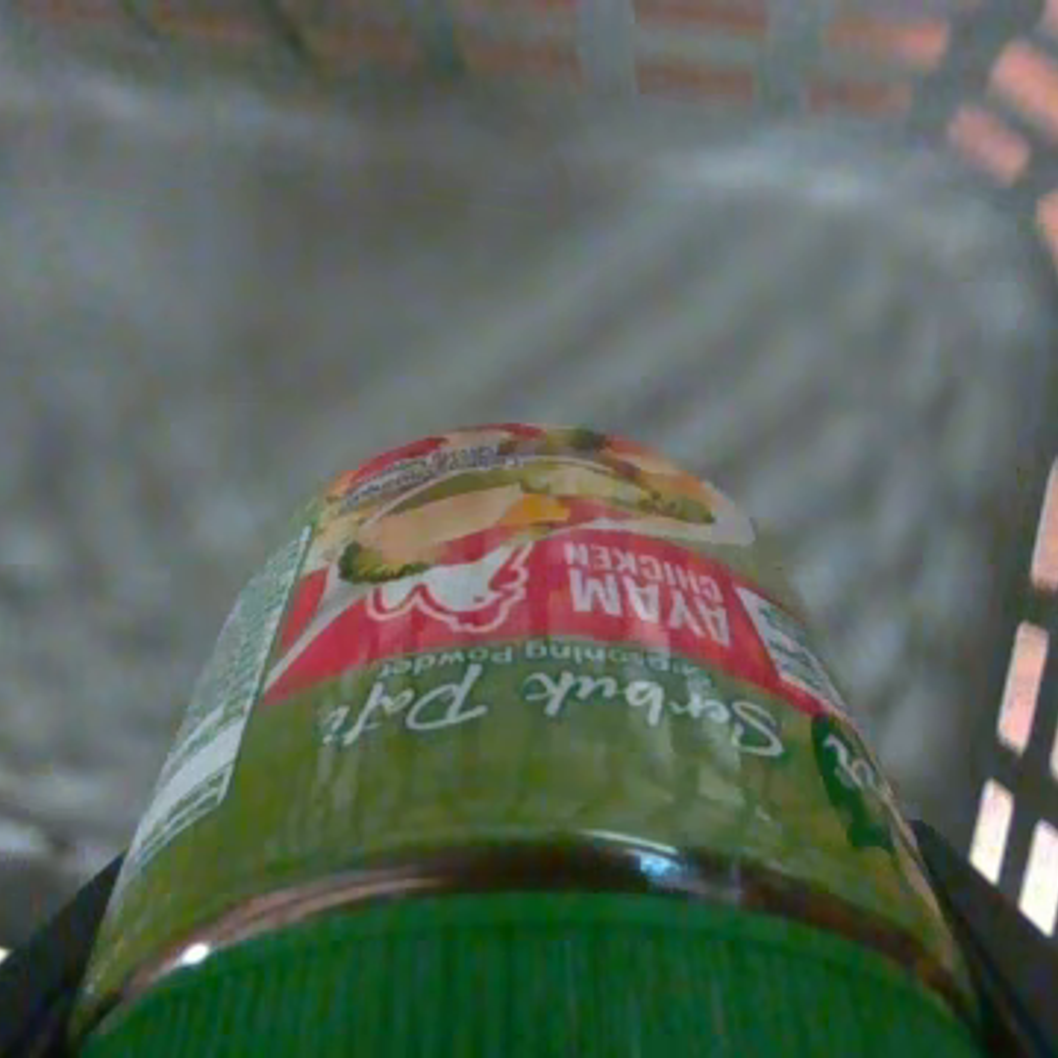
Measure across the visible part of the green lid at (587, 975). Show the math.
Actual span: about 4.9 cm
Endpoints: (171, 975), (909, 975)
Span in the image = 909 - 171 = 738 px
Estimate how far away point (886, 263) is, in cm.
21.9
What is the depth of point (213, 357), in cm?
24.6
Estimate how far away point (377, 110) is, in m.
0.229
